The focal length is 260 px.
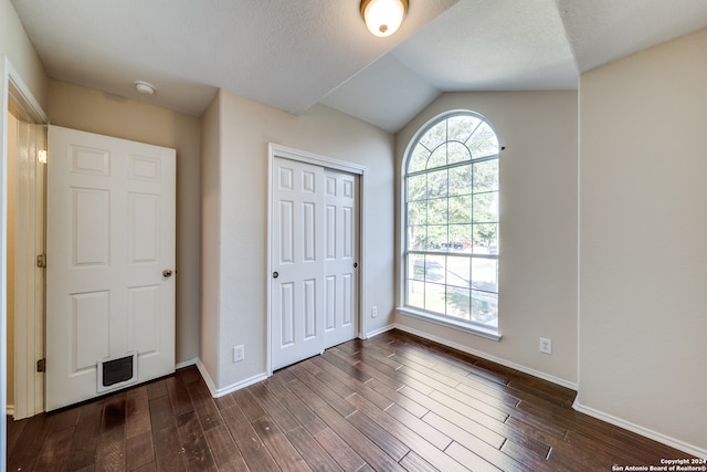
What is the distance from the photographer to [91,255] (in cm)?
193

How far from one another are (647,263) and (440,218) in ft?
5.43

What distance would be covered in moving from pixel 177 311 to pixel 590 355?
3240mm

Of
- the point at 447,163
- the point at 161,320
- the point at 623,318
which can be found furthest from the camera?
the point at 447,163

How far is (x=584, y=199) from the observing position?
69.9 inches

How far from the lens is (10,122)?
5.61 feet

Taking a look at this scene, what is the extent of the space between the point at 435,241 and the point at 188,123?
9.14 feet

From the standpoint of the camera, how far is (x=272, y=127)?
7.49ft

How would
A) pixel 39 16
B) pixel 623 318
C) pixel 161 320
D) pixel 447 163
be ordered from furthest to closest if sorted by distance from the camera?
pixel 447 163
pixel 161 320
pixel 623 318
pixel 39 16

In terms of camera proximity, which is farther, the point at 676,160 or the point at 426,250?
the point at 426,250

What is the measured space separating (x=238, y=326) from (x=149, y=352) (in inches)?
31.1

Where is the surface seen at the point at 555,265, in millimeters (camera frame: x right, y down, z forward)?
(1680, 249, 2188)

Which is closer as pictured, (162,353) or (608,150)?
(608,150)

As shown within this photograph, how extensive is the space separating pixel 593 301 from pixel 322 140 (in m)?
2.53

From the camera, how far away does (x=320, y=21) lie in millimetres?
1370

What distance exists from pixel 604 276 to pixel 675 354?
1.65 ft

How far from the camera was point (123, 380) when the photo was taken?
6.63 feet

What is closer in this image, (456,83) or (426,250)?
(456,83)

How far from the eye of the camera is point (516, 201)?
2375 mm

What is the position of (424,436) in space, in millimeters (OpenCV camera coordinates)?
(431, 1210, 1589)

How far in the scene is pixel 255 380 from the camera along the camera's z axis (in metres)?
2.17

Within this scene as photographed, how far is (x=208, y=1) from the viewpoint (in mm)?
1259

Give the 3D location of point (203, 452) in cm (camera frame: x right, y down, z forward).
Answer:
(-84, 121, 147)
